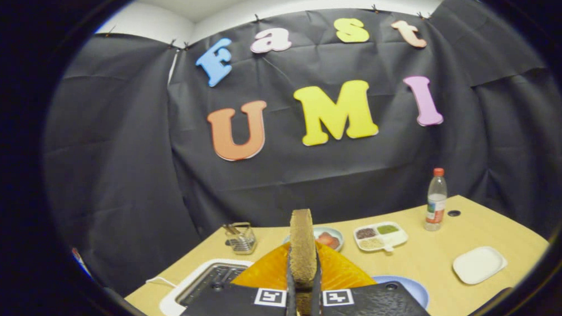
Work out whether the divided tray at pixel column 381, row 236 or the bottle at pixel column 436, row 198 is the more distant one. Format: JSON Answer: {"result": "divided tray"}
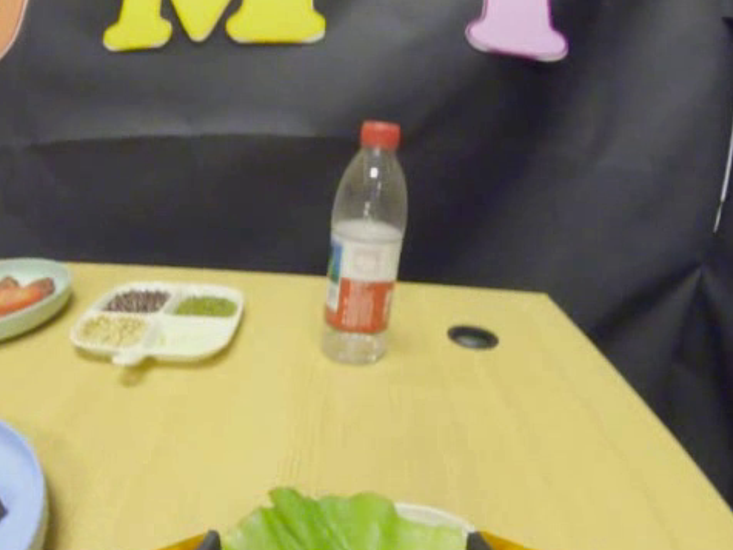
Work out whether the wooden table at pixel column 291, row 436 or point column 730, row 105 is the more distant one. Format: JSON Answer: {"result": "point column 730, row 105"}
